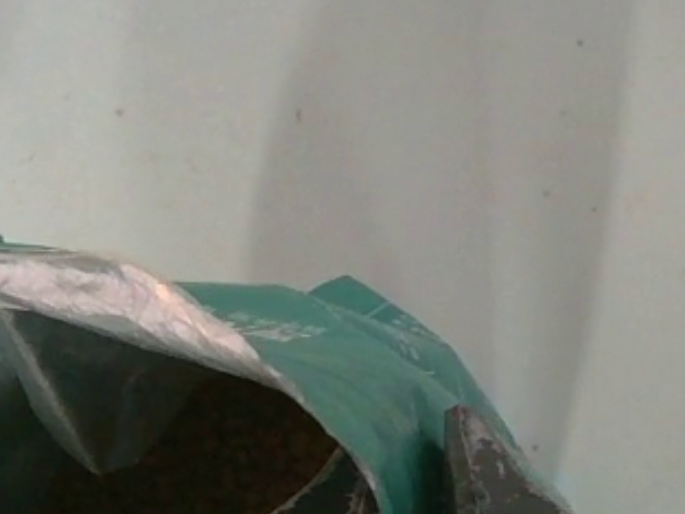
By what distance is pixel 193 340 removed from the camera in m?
0.116

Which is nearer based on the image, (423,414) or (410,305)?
(423,414)

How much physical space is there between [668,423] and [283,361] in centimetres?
40.9

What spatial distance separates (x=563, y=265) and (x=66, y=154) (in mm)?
290

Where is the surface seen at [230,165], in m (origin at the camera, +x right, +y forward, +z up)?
(-0.062, 0.550, 0.051)

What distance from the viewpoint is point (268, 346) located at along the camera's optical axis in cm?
11.8

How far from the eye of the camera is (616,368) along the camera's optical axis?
19.25 inches

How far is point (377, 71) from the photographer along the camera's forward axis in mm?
563

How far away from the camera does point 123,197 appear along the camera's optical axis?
0.548m

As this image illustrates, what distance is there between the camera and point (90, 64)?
58.1 centimetres

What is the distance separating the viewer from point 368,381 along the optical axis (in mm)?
126

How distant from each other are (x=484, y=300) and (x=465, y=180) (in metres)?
0.072

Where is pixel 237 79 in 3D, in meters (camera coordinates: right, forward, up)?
(-0.060, 0.569, 0.103)

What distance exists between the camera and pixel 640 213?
518mm

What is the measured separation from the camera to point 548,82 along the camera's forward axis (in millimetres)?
552

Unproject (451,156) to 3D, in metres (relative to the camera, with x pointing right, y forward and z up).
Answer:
(0.064, 0.540, 0.057)

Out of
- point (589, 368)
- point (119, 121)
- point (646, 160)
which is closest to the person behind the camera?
point (589, 368)

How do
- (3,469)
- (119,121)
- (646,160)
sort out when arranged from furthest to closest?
(119,121) > (646,160) > (3,469)

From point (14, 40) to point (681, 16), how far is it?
1.316 ft

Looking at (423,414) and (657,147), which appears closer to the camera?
(423,414)

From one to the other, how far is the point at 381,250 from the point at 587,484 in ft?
0.550

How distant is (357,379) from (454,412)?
0.020 m
